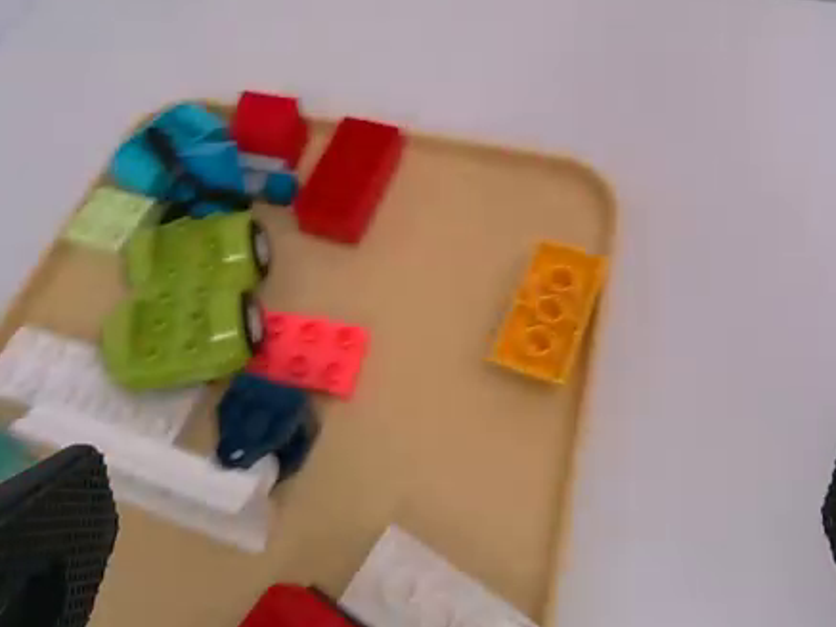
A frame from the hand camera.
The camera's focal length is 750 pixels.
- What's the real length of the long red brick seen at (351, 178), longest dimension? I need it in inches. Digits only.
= 2.7
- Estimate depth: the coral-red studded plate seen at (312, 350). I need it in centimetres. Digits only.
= 32.6
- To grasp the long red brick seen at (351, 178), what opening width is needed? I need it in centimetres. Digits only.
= 3.6
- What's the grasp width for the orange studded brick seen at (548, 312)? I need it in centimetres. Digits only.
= 3.5
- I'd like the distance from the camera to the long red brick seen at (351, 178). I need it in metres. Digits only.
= 0.369
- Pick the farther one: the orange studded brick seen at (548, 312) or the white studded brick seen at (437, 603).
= orange studded brick
